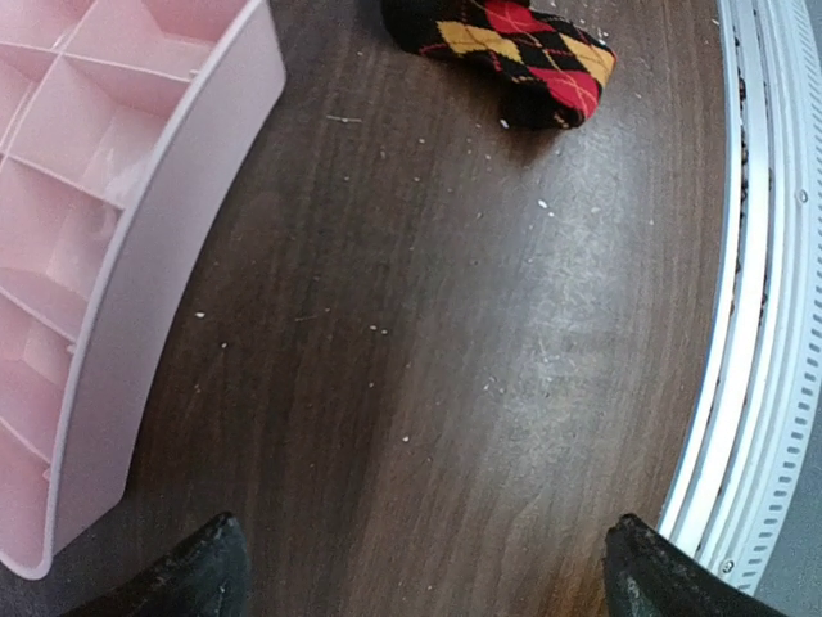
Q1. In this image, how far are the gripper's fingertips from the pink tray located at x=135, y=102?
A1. 26.3 centimeters.

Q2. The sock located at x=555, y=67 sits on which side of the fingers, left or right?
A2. Right.

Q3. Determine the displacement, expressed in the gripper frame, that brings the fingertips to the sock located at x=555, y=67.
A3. Right: 6.8 centimeters / up: 12.9 centimeters / forward: 17.3 centimeters.

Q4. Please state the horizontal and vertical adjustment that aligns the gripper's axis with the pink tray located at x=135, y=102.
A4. Left: 16.8 centimeters / up: 12.4 centimeters.

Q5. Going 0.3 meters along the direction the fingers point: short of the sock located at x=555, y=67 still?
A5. No.

